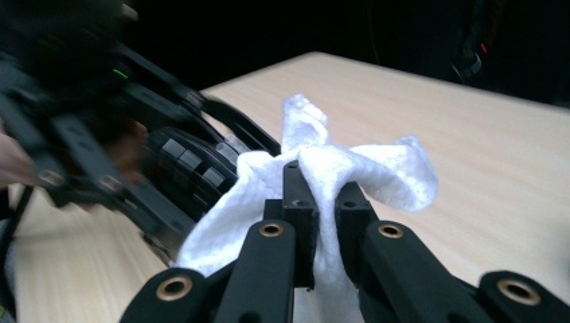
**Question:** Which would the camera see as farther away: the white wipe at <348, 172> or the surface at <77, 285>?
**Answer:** The surface at <77, 285>

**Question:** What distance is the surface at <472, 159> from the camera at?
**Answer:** 12.7 in

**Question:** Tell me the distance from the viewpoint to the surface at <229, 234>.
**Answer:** 3.6 in

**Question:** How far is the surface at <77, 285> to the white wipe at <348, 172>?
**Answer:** 10.1 in

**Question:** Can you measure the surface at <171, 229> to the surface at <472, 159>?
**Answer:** 12.9 in

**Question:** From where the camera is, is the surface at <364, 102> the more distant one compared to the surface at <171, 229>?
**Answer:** Yep

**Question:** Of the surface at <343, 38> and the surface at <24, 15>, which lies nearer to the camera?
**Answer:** The surface at <24, 15>

